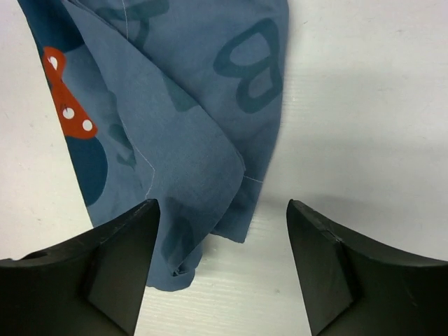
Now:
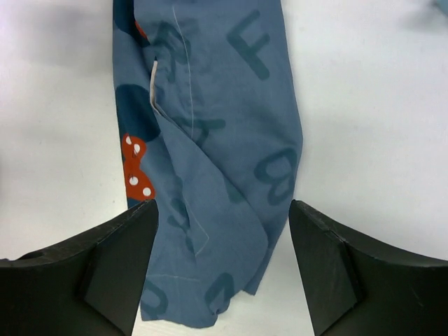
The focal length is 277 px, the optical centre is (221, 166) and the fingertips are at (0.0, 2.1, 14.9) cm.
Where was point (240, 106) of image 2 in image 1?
out of view
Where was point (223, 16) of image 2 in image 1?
out of view
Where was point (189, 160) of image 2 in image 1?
[117, 64]
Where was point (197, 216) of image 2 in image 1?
[135, 141]
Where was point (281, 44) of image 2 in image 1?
out of view
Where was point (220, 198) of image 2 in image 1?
[162, 107]
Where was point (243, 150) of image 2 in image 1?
[197, 37]
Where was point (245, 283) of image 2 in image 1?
[211, 227]
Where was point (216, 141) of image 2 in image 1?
[161, 34]
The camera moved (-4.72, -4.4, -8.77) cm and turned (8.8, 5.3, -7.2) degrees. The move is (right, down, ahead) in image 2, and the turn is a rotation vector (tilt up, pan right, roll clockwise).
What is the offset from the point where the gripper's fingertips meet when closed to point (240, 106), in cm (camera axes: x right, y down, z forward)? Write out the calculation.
In image 1: out of view, so can't triangulate
Estimated depth ≈ 27.8 cm
Right of the camera = (x − centre x) × depth ÷ focal length = (240 − 221) × 27.8 ÷ 277 = 1.9 cm
Down from the camera = (y − centre y) × depth ÷ focal length = (106 − 166) × 27.8 ÷ 277 = -6.0 cm
From the fingertips = (right, down, depth) − fingertips = (1.9, -6.0, 27.8) − (0.0, 2.1, 14.9) = (1.9, -8.1, 12.9) cm
Between the fingers? no
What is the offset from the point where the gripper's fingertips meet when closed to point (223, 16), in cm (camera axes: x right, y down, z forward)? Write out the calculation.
In image 1: out of view, so can't triangulate
Estimated depth ≈ 25.2 cm
Right of the camera ≈ 0.2 cm
Down from the camera ≈ -13.8 cm
From the fingertips = (right, down, depth) − fingertips = (0.2, -13.8, 25.2) − (0.0, 2.1, 14.9) = (0.2, -15.9, 10.3) cm
Between the fingers? no
